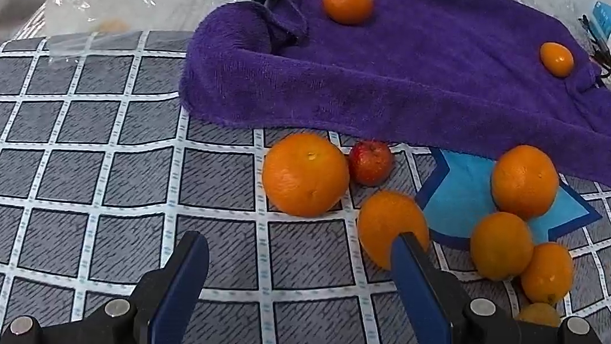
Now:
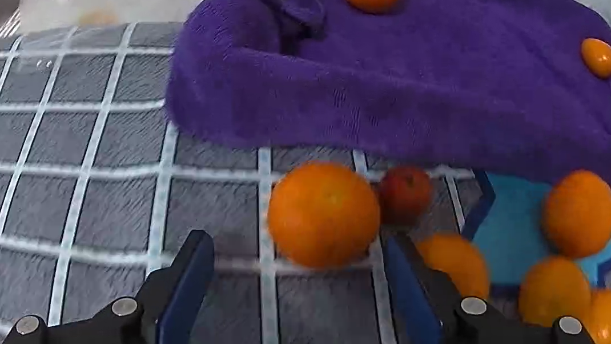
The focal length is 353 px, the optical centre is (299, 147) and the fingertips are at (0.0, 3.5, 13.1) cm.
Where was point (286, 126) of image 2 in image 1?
[277, 112]
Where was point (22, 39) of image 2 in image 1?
[47, 41]
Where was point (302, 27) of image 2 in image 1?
[289, 36]
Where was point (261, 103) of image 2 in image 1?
[257, 93]
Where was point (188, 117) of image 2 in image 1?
[198, 105]
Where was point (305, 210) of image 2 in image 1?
[290, 169]
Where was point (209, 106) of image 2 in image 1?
[216, 96]
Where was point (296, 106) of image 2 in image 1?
[284, 96]
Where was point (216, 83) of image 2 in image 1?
[221, 78]
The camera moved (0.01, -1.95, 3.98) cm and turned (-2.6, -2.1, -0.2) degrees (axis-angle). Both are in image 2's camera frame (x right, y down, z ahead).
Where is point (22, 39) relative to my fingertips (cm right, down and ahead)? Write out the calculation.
In image 1: (47, 41)
Lens distortion: too large to triangulate
Estimated depth ≈ 17.1 cm
Right of the camera ≈ -18.4 cm
Down from the camera ≈ -7.2 cm
From the fingertips = (right, down, depth) - fingertips = (-18.4, -7.2, 17.1) - (0.0, 3.5, 13.1) = (-18.4, -10.7, 4.0) cm
Is that point where the fingertips would close? no
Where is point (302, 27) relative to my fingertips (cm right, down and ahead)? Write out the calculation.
In image 1: (289, 36)
Lens distortion: small
Corrected for the turn = (289, 36) rotated by (2.6, 2.1, 0.2) degrees = (302, 18)
Disparity in y = 18 - 27 = -9 px, too small to triangulate
Estimated depth ≈ 19.1 cm
Right of the camera ≈ 0.2 cm
Down from the camera ≈ -6.8 cm
From the fingertips = (right, down, depth) - fingertips = (0.2, -6.8, 19.1) - (0.0, 3.5, 13.1) = (0.2, -10.3, 6.0) cm
Is that point where the fingertips would close? no
